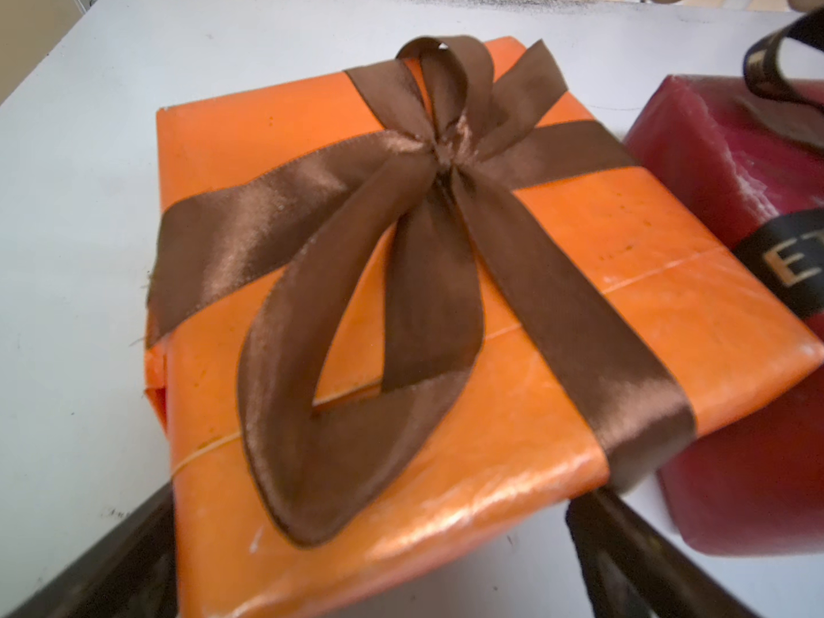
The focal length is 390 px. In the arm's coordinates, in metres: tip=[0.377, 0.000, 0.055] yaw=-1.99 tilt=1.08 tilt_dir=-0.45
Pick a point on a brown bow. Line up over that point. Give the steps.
Brown bow: pixel (444, 152)
Spot straight below the gripper: (385, 500)
Offset right in the picture ~ 0.017 m
Offset up in the picture ~ 0.083 m
Picture right, in the arm's axes = (cos(yaw), sin(yaw)) = (cos(-1.99), sin(-1.99)) = (-0.407, -0.913)
Picture up, in the arm's axes = (-sin(yaw), cos(yaw)) = (0.913, -0.407)
Move = offset right * picture right + offset up * picture up = 0.017 * (-0.407, -0.913) + 0.083 * (0.913, -0.407) = (0.069, -0.049) m
Target = tip + move = (0.377, 0.000) + (0.069, -0.049) = (0.446, -0.049) m
Length of the move = sqrt(0.069**2 + (-0.049)**2) = 0.085 m
Already lined up (within 0.02 m)? 0.085 >= 0.02, so no
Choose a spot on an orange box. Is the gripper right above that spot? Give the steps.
Orange box: pixel (611, 273)
Spot straight below the gripper: (385, 500)
Offset right in the picture ~ 0.054 m
Offset up in the picture ~ 0.041 m
Picture right, in the arm's axes = (cos(yaw), sin(yaw)) = (cos(-1.99), sin(-1.99)) = (-0.407, -0.913)
Picture up, in the arm's axes = (-sin(yaw), cos(yaw)) = (0.913, -0.407)
Move = offset right * picture right + offset up * picture up = 0.054 * (-0.407, -0.913) + 0.041 * (0.913, -0.407) = (0.015, -0.066) m
Target = tip + move = (0.377, 0.000) + (0.015, -0.066) = (0.392, -0.066) m
Length of the move = sqrt(0.015**2 + (-0.066)**2) = 0.068 m
Lined up (within 0.02 m)? 0.068 >= 0.02, so no
